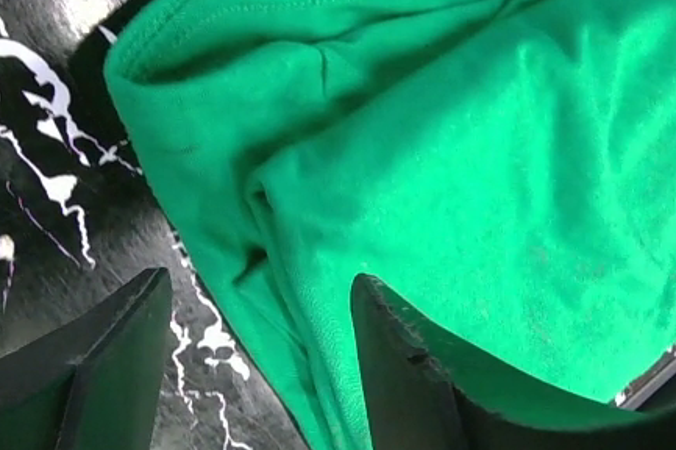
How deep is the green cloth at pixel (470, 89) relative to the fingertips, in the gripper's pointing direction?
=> 57 millimetres
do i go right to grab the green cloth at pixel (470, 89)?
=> yep
